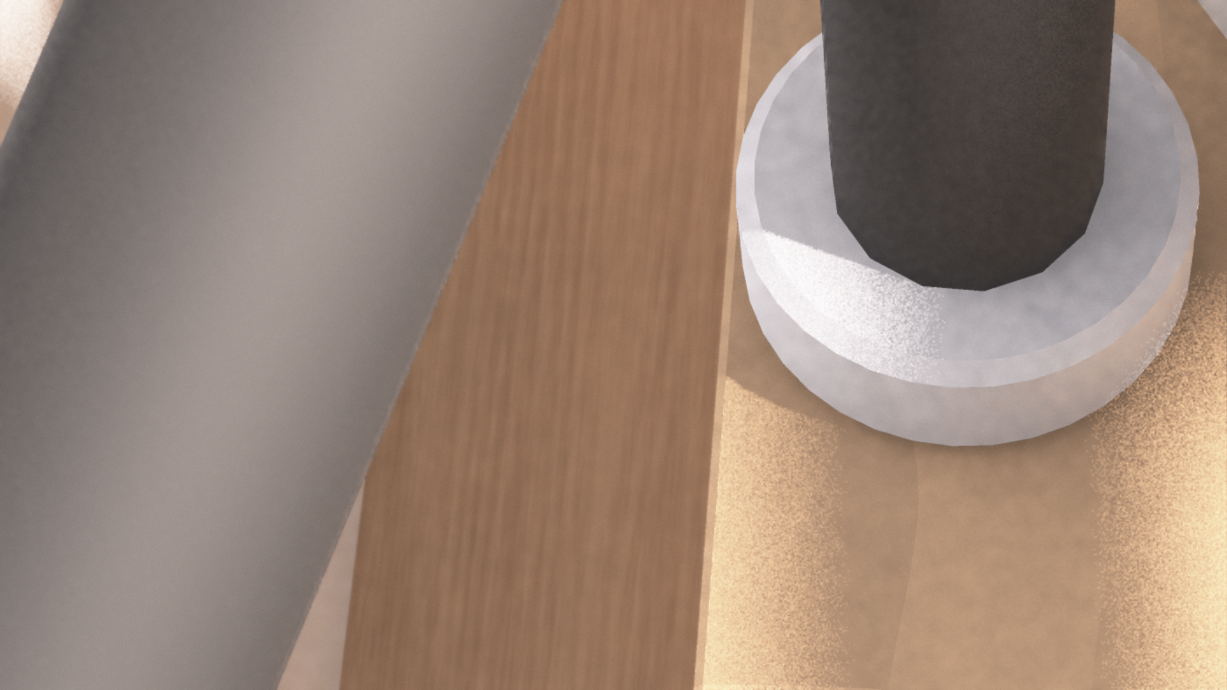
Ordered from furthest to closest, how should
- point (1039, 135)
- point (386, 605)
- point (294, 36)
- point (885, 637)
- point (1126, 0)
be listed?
1. point (386, 605)
2. point (1126, 0)
3. point (885, 637)
4. point (1039, 135)
5. point (294, 36)

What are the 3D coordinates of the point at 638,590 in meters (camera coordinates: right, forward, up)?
(0.012, 1.777, -0.117)

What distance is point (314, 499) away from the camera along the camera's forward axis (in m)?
0.44

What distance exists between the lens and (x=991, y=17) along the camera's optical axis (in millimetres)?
667

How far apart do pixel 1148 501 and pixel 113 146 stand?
0.39 m

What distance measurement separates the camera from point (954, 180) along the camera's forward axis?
0.72 m

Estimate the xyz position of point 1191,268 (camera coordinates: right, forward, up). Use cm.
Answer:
(12.3, 79.6, 1.6)

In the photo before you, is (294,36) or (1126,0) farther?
(1126,0)

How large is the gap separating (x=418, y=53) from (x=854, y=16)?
0.26 meters

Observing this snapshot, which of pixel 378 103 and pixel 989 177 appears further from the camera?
pixel 989 177

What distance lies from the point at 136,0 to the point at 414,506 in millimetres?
1377

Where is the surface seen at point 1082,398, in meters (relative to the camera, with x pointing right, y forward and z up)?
(0.096, 0.770, -0.011)

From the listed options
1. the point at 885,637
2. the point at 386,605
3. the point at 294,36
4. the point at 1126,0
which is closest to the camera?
the point at 294,36

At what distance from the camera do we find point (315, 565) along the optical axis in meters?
0.44

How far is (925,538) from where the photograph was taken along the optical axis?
2.534 ft

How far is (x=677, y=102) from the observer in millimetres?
1899

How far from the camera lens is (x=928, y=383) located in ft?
2.47

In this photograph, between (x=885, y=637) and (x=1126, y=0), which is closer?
(x=885, y=637)

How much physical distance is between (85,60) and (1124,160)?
0.37 m

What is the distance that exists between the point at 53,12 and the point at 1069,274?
1.777 ft

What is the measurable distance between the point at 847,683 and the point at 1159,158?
4.93 inches

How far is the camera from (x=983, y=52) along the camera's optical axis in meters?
0.68

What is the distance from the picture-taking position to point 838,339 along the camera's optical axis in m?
0.76
